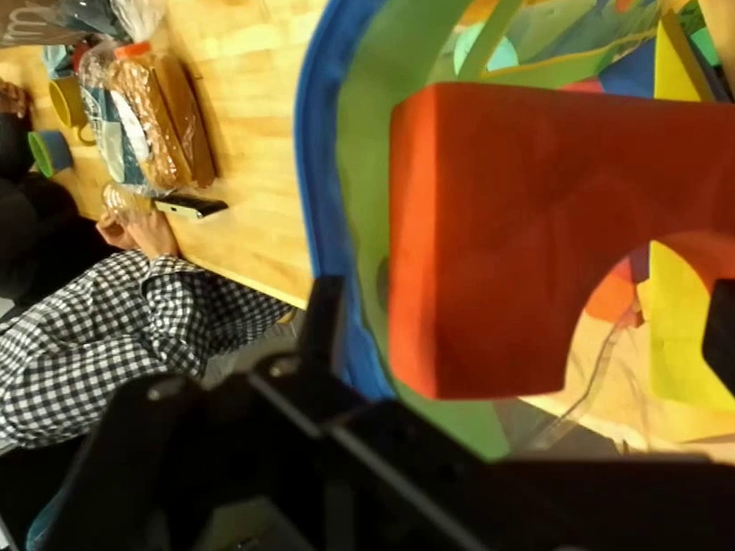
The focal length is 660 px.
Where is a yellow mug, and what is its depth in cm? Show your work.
Location: (66, 86)
Edge pixels: (61, 78), (77, 137)
Size in the image = sqrt((77 - 61)^2 + (137 - 78)^2) = 61 px
True size: about 10.4 cm
Depth = focal length * true size / size in the image = 660 * 10.4 / 61 = 112.5 cm
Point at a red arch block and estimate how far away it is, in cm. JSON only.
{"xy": [548, 177], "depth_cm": 15.9}
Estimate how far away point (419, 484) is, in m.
0.08
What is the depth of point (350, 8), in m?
0.14
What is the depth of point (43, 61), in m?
1.44
